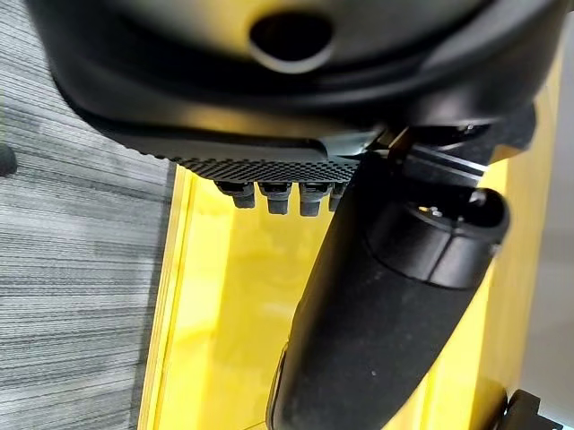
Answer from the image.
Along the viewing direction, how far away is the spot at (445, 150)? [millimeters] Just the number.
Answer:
61
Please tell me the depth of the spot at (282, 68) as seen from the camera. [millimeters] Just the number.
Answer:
48
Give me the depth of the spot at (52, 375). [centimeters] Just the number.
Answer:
49.3
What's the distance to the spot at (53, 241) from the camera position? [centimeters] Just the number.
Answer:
48.3
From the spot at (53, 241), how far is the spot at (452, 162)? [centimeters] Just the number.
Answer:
64.0
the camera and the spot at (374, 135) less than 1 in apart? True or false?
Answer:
false
